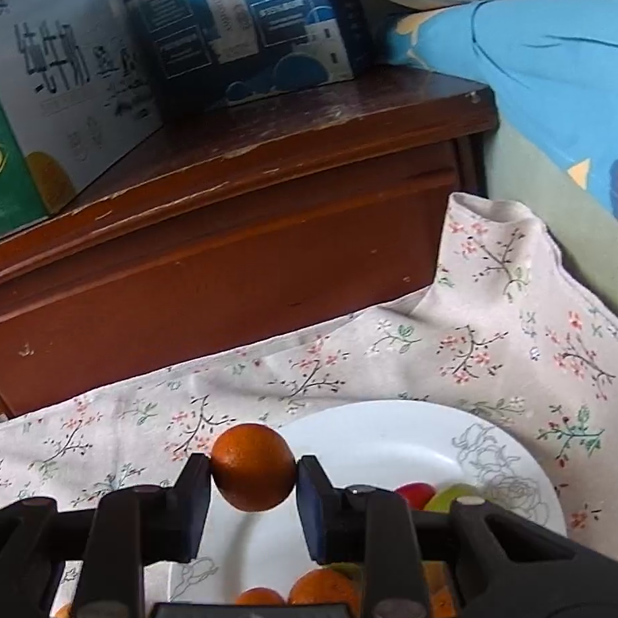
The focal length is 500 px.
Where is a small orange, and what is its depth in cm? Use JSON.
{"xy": [254, 467], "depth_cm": 13.3}
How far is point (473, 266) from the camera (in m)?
0.31
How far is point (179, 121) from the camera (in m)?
0.56
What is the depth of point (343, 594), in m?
0.20
